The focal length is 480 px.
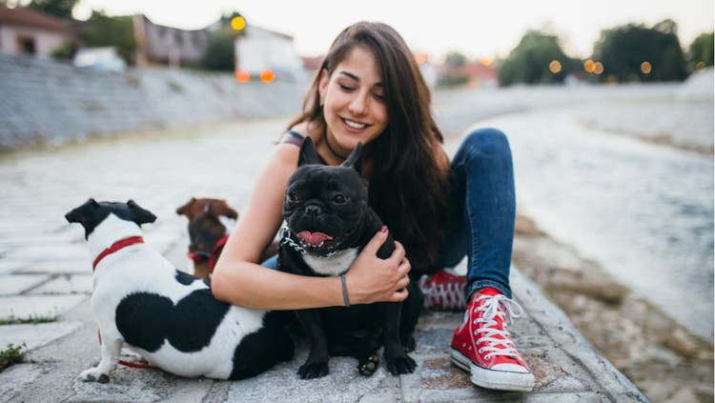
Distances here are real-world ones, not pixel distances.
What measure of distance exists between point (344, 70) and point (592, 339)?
281cm

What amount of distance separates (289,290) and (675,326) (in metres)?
3.44

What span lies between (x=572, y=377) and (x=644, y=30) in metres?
60.5

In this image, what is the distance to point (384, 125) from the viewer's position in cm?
262

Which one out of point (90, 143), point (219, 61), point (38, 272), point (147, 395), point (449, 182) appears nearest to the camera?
point (147, 395)

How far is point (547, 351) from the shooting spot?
92.0 inches

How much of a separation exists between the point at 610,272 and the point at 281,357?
4.13 meters

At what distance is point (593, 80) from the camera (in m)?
75.9

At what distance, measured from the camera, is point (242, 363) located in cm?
204

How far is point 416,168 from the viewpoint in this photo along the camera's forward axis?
2662 mm

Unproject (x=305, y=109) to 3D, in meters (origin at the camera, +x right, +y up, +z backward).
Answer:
(-0.32, 0.56, -2.93)

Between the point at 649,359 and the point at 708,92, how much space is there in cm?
2486

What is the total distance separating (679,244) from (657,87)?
51115mm

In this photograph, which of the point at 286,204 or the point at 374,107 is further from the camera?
the point at 374,107

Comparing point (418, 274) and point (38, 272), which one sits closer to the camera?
point (418, 274)

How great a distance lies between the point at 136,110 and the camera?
58.4 ft

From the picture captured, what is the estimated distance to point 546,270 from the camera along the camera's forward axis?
5.04 m

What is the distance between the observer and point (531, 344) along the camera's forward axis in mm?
2420

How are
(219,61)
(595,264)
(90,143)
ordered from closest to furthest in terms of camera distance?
1. (595,264)
2. (90,143)
3. (219,61)

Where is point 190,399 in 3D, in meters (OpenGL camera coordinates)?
(-0.68, -0.80, -1.95)

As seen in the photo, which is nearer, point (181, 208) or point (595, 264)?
point (181, 208)

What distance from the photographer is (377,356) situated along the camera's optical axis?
220 centimetres

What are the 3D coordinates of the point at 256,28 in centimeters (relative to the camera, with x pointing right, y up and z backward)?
(-1116, 1926, -5344)
